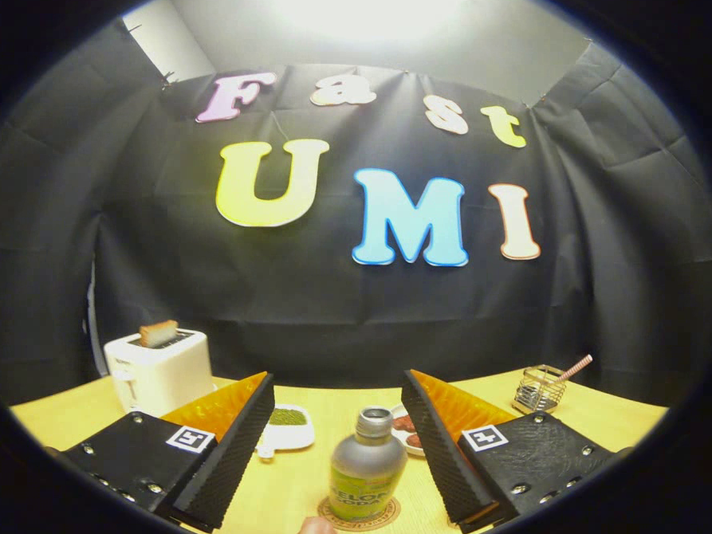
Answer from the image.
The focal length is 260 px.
Prompt: Figure out whether the point at column 175, row 106 or the white toaster near column 158, row 370 is nearer the camera.
Options: the white toaster near column 158, row 370 | the point at column 175, row 106
Response: the white toaster near column 158, row 370

Prompt: What's the depth to the point at column 438, row 359?
Options: 30.5 cm | 43.2 cm | 61.1 cm | 86.5 cm
Response: 61.1 cm

Prompt: Not the pixel distance, the real one: how far is the white toaster near column 158, row 370 from the point at column 175, row 106?
Options: 47.9 cm | 103.0 cm
Response: 103.0 cm

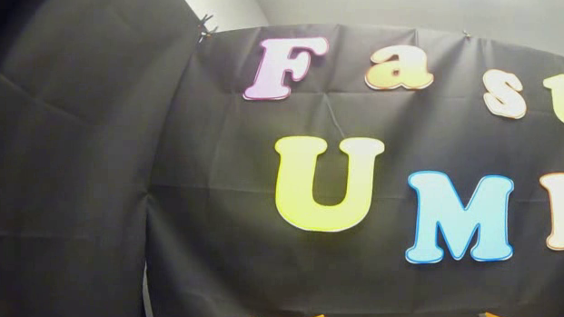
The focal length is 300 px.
Prompt: Figure out whether the point at column 308, row 137 or the point at column 489, row 10 is nearer the camera.
Options: the point at column 308, row 137 | the point at column 489, row 10
Response: the point at column 308, row 137

Prompt: What's the depth to the point at column 281, row 132?
Options: 329.5 cm | 213.5 cm | 89.7 cm | 138.4 cm
Response: 89.7 cm

Prompt: Not the pixel distance, the real one: how far is the point at column 345, row 75 from the point at column 297, row 213?
Options: 25.5 cm | 12.3 cm | 53.0 cm | 5.9 cm
Response: 53.0 cm

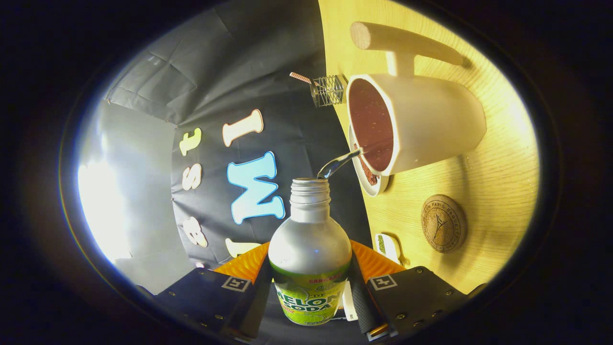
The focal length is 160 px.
Prompt: Figure out whether the cup near column 421, row 124 or the small saucer near column 371, row 179 is nearer the camera.
Options: the cup | the small saucer
Response: the cup

Prompt: What's the depth to the bottle near column 309, row 253?
Options: 15.4 cm | 8.7 cm
Response: 8.7 cm

Prompt: Not the pixel distance, the real one: how far is the small saucer near column 371, row 179 from the cup near column 421, row 124?
Options: 16.0 cm | 27.4 cm | 5.5 cm | 9.4 cm
Response: 27.4 cm

